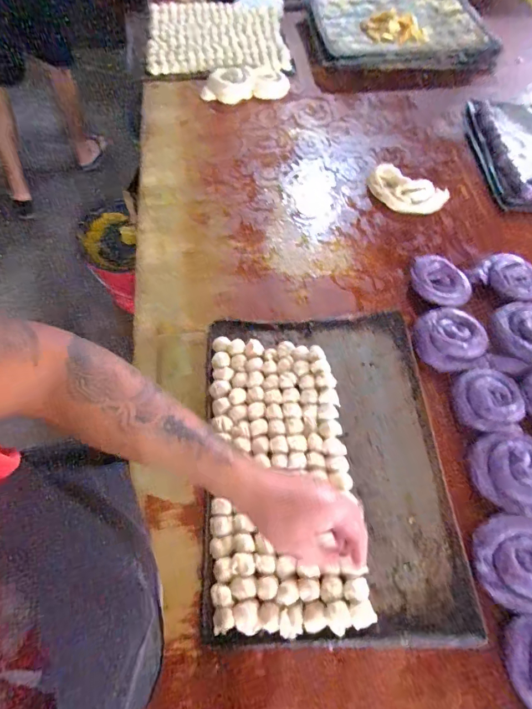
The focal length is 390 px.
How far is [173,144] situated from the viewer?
92.0 cm

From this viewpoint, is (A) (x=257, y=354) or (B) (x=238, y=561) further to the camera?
(A) (x=257, y=354)

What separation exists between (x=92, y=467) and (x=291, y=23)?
1400 millimetres

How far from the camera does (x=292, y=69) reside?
1.02 m

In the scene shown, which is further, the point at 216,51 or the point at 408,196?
the point at 216,51

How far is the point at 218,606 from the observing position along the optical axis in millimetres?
473

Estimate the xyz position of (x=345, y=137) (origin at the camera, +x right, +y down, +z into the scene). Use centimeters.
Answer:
(18.6, -51.8, 92.6)

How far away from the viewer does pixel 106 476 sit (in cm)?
34.6

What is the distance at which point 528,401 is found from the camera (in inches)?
24.97

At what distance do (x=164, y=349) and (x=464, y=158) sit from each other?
0.84 meters

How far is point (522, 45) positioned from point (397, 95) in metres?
0.52

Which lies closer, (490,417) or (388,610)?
(388,610)

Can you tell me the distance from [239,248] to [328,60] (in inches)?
24.61

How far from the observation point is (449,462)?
0.59 metres

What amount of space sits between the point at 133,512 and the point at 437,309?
1.896ft

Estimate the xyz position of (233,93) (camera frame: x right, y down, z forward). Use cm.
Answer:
(-8.7, -66.0, 96.0)

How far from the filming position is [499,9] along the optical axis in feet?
4.69

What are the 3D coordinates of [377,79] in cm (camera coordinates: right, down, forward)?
(28.8, -72.3, 102.4)

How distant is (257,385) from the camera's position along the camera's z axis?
60.1 centimetres

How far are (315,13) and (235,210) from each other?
2.665 ft

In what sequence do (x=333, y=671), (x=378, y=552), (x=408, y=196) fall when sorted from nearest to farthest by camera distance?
1. (x=333, y=671)
2. (x=378, y=552)
3. (x=408, y=196)

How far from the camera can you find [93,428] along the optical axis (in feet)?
1.10

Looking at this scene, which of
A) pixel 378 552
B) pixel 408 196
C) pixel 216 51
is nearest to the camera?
pixel 378 552
